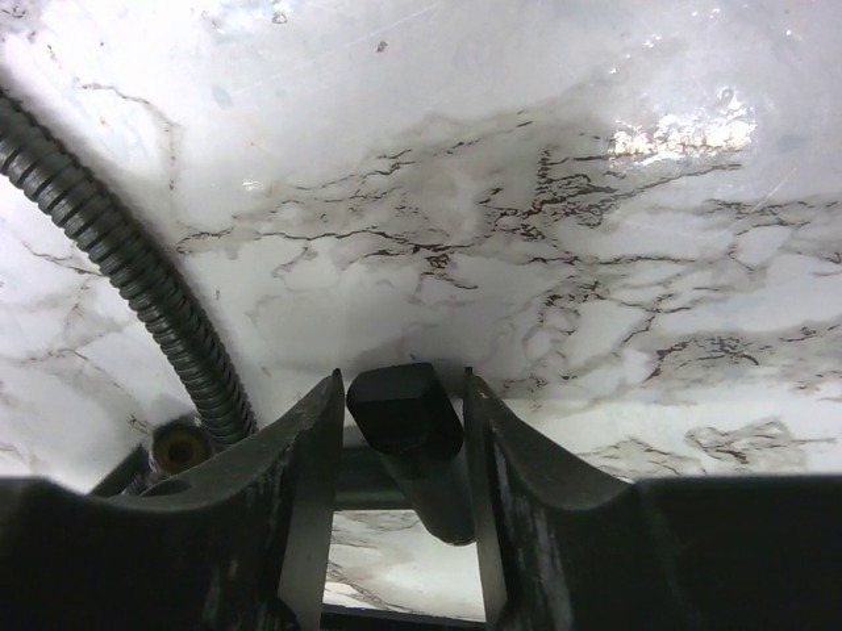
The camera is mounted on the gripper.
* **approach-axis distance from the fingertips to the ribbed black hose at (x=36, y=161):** 2.8cm.
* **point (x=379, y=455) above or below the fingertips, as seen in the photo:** Below.
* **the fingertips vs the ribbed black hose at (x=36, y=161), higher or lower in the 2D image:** Lower.
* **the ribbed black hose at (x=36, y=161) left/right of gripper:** Left.
